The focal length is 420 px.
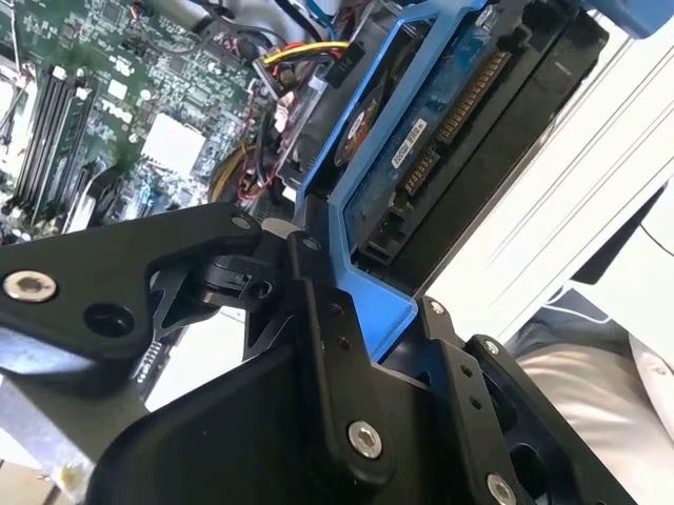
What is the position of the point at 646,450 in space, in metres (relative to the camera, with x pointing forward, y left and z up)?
(0.709, -0.533, -0.342)

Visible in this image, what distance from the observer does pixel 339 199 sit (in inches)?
5.92

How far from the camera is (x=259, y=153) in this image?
0.313 meters

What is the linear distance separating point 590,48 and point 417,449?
0.101 meters

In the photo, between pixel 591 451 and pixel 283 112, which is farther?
pixel 283 112

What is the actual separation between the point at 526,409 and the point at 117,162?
0.401 meters

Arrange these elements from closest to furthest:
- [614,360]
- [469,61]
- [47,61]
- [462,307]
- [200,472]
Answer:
1. [200,472]
2. [469,61]
3. [47,61]
4. [462,307]
5. [614,360]

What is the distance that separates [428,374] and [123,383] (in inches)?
2.57

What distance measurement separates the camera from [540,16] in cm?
10.2

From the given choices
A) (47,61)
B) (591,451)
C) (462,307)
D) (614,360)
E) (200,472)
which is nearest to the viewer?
(200,472)

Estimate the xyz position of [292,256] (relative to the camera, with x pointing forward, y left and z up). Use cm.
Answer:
(10.7, 1.1, -0.1)

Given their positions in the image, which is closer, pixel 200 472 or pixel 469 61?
pixel 200 472

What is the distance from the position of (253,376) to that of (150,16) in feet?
1.174

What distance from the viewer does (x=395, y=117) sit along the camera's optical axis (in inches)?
5.41

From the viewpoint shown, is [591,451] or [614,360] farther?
[614,360]

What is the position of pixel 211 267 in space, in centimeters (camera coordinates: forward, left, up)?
(9.9, 3.0, -0.4)

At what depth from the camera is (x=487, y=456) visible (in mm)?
72

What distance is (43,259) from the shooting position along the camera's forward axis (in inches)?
2.70

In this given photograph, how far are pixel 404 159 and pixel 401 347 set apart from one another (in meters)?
0.055

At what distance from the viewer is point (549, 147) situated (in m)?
0.417

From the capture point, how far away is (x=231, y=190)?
33.4 centimetres

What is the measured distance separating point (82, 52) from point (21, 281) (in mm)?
366

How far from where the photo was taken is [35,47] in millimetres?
341
